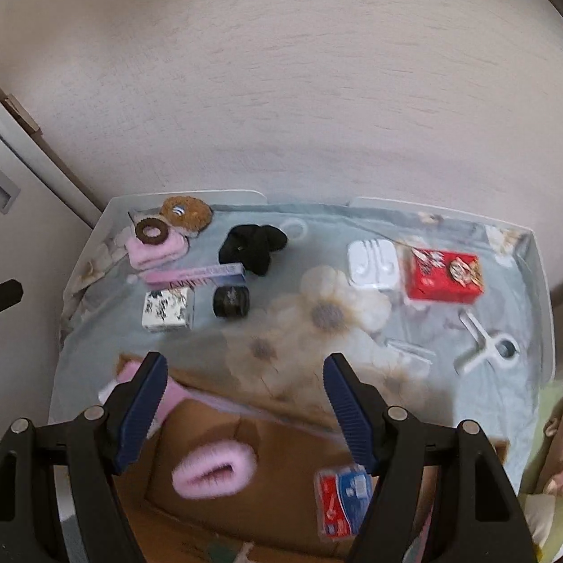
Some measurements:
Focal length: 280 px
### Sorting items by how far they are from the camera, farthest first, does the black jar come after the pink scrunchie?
no

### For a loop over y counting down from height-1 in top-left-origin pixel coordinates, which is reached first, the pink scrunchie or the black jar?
the pink scrunchie

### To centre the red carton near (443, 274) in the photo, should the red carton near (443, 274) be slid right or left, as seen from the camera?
left

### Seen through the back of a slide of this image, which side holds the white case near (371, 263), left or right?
left

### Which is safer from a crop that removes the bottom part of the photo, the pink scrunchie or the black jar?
the black jar

